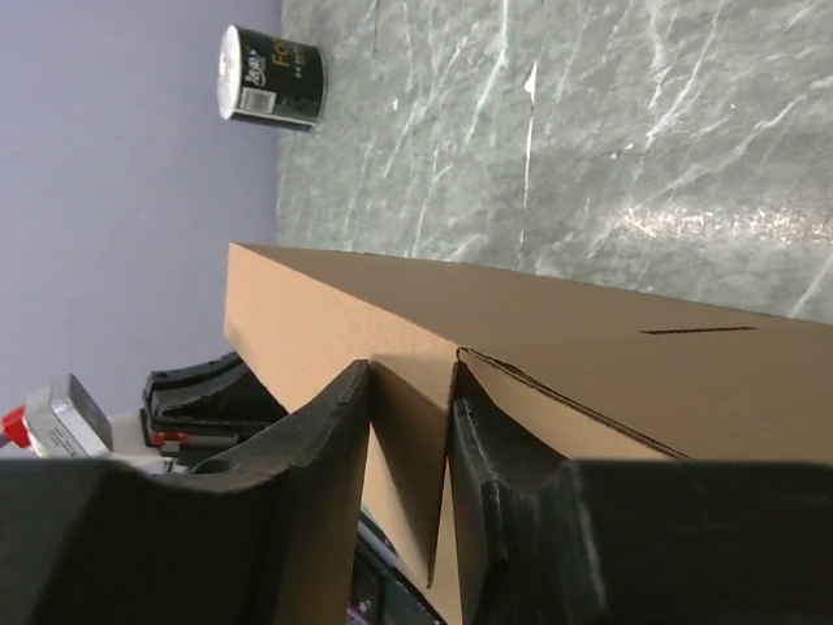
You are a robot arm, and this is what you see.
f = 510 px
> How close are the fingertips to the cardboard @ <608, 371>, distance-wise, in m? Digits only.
0.059
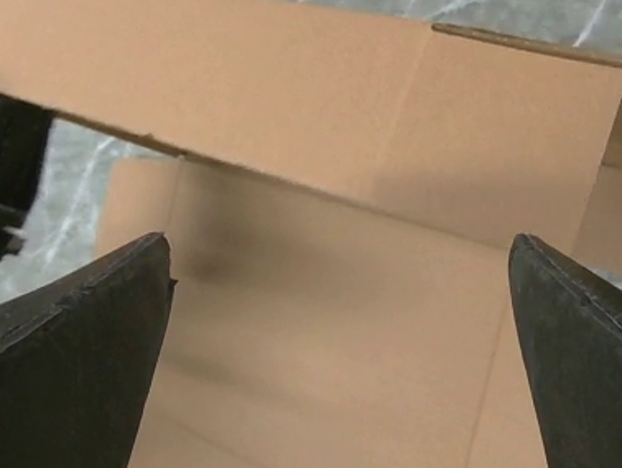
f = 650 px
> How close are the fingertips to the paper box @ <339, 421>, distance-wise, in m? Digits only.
0.285
